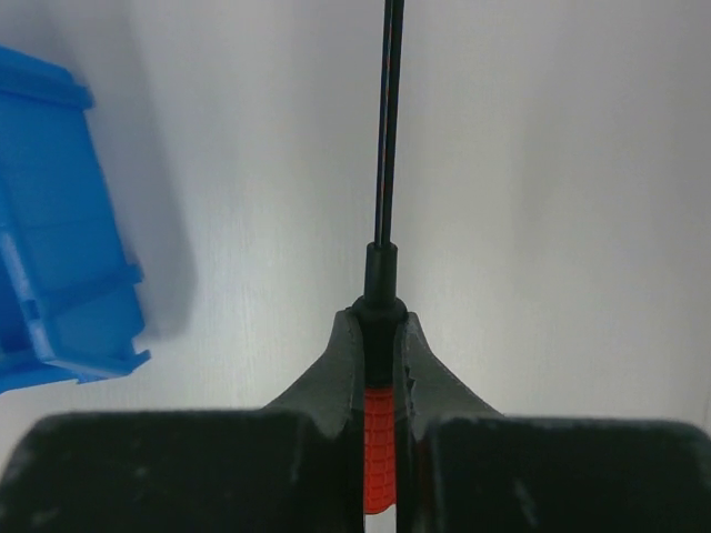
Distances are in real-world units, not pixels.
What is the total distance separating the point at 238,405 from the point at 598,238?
1.042ft

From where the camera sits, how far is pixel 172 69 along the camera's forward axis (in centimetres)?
36.3

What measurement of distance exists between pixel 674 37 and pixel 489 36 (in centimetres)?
13.0

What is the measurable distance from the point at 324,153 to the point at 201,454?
343 millimetres

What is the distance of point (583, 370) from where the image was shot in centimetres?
37.2

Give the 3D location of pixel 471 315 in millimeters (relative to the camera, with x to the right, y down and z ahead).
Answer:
(92, 39, 373)

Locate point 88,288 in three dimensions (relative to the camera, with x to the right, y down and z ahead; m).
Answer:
(-0.181, 0.015, 0.337)

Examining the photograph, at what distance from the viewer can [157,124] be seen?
37.1 cm

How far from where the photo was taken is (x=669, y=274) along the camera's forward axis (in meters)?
0.352

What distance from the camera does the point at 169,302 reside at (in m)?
0.396

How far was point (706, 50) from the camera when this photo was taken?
32.1cm

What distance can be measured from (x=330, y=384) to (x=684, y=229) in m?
0.363

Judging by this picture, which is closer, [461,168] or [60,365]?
[60,365]

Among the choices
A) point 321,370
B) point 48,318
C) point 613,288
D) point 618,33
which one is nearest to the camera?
point 321,370

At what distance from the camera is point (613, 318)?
1.188 feet

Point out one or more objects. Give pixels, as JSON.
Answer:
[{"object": "screwdriver", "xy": [378, 444]}]

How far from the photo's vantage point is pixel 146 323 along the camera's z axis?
1.315ft

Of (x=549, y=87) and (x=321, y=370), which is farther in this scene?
(x=549, y=87)
